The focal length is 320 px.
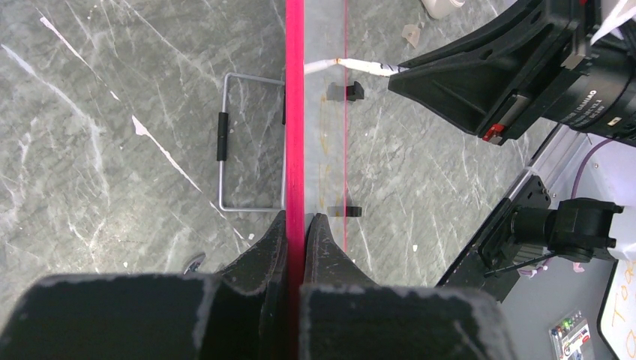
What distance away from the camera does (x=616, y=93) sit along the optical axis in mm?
195

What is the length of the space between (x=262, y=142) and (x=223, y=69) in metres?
0.092

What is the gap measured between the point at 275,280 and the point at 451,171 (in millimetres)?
490

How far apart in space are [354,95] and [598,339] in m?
0.730

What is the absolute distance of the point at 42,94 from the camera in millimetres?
291

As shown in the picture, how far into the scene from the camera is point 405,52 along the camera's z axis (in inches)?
18.53

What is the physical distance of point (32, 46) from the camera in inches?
11.35

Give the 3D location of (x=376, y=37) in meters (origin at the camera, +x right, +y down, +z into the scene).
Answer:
(0.083, -0.202, 0.449)

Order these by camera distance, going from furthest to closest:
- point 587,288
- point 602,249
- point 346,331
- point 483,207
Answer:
point 587,288 > point 483,207 > point 602,249 > point 346,331

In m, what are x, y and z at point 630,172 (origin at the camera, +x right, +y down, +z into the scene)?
(0.646, -0.020, 0.661)

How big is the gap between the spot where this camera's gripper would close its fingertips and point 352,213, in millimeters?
246

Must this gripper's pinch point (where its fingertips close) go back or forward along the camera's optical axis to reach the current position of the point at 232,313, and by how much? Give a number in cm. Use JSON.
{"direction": "back", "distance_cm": 10.8}

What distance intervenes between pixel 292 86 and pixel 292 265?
5.8cm

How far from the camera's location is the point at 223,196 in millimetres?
359

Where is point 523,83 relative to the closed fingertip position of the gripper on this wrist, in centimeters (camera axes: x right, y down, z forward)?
(13.8, -8.0, 5.6)

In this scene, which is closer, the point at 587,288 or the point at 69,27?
the point at 69,27

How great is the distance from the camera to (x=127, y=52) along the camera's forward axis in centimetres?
32.0

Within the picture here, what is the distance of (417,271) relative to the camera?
1.565ft

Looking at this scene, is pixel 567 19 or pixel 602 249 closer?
pixel 567 19

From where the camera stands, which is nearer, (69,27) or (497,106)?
(497,106)

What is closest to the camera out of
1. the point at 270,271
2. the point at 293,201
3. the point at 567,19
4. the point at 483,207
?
the point at 270,271

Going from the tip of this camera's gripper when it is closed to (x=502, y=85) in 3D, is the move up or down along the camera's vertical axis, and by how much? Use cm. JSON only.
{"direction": "up", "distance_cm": 8.4}

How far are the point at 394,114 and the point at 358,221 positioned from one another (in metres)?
0.161

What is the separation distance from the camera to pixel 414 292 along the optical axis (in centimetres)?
3.3

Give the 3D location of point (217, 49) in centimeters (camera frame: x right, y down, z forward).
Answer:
(-11.1, -14.6, 35.7)

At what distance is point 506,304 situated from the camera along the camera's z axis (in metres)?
0.557

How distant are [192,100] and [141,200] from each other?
117mm
